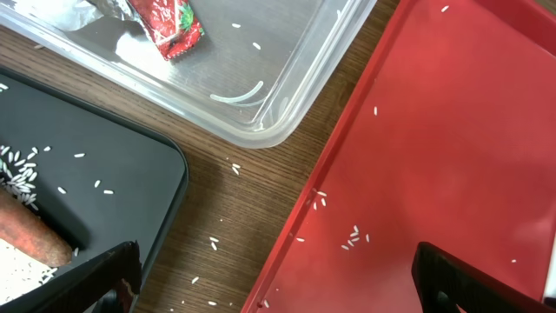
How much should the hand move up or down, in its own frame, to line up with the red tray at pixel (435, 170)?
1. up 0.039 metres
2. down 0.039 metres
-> 2.
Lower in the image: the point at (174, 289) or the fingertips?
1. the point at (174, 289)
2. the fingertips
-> 1.
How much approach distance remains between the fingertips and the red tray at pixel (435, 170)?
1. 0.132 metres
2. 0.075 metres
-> 1.
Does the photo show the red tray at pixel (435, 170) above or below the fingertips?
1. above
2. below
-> 1.
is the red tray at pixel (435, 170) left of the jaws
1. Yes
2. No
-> 2.
